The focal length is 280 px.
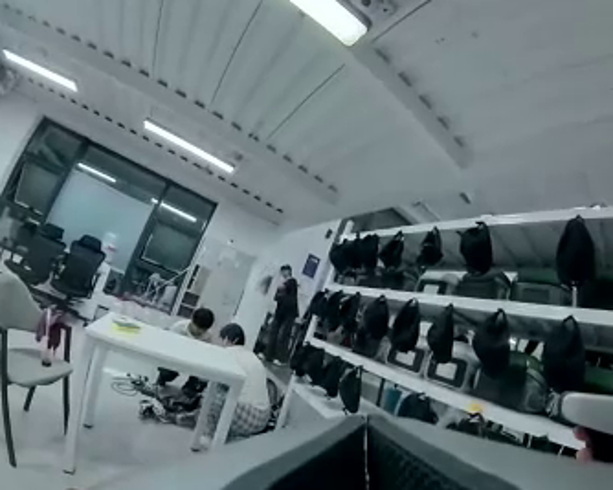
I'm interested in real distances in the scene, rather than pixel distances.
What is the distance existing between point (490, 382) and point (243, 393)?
5.176ft

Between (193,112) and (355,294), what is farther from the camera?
(193,112)

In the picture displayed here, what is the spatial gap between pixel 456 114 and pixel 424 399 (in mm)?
2012

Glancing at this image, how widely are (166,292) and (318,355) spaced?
146.43 inches

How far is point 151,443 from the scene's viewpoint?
59.19 inches

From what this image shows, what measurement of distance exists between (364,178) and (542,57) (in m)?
2.279

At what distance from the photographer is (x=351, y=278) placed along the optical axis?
6.888 ft

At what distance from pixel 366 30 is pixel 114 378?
3.233 meters

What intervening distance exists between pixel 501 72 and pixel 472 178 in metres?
1.086

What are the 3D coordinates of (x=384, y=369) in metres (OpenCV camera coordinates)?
(0.390, 0.644, 1.289)

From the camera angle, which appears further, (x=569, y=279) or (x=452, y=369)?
(x=452, y=369)

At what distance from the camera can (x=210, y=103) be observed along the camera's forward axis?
2.957 metres

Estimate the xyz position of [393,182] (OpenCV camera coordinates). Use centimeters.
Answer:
(99.0, -74.6, 310.0)

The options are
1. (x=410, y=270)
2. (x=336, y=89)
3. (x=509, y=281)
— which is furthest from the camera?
(x=336, y=89)

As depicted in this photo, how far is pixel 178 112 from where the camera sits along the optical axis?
296.5 centimetres

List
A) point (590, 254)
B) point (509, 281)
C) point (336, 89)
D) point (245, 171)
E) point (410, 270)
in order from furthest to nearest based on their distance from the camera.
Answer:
point (245, 171), point (336, 89), point (410, 270), point (509, 281), point (590, 254)

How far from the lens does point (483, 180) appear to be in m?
2.208

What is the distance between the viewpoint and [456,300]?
1119 mm

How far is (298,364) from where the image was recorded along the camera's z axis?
181.8 centimetres

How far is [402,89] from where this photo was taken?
5.904ft

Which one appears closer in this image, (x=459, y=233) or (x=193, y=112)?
(x=459, y=233)

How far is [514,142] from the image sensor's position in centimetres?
177.8

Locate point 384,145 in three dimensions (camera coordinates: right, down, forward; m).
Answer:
(0.728, -0.981, 2.578)
